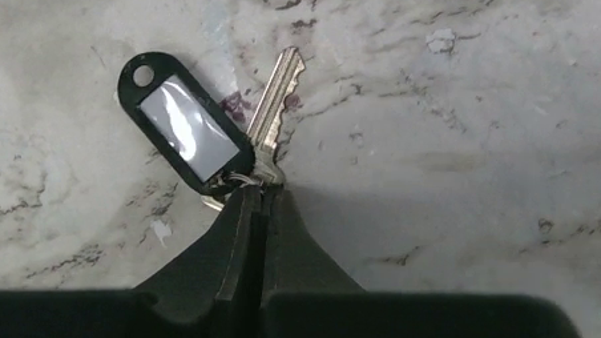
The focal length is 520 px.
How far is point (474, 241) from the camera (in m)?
0.14
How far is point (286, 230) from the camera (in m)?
0.11
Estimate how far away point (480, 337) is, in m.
0.03
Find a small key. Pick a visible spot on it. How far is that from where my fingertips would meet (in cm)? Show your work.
Where the fingertips would meet: at (265, 201), depth ≈ 14.9 cm
Small key: at (265, 125), depth ≈ 15.4 cm
Forward = object depth - fingertip depth = 15.4 - 14.9 = 0.5 cm
Right of the fingertips ≈ 0.0 cm
Down from the fingertips ≈ -2.2 cm
Distance = sqrt(forward^2 + right^2 + down^2) = sqrt(0.5^2 + 0.0^2 + (-2.2)^2) = 2.3 cm
